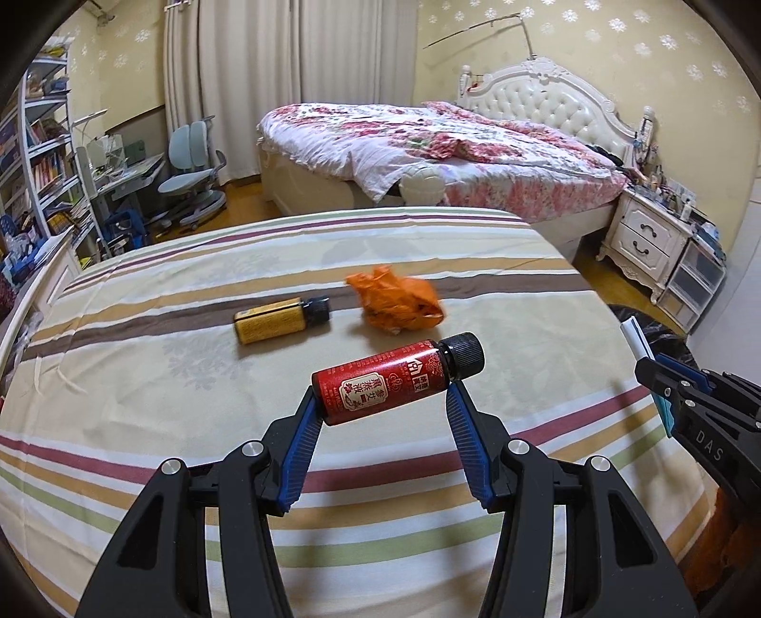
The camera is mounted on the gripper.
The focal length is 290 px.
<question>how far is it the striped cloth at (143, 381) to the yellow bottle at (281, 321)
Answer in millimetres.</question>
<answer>approx 129 mm</answer>
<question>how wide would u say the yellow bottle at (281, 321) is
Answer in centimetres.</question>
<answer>2.4 cm</answer>
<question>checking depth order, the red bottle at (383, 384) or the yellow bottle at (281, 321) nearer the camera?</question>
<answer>Going with the red bottle.</answer>
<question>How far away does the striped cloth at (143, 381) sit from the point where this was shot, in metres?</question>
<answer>Approximately 0.167 m.</answer>
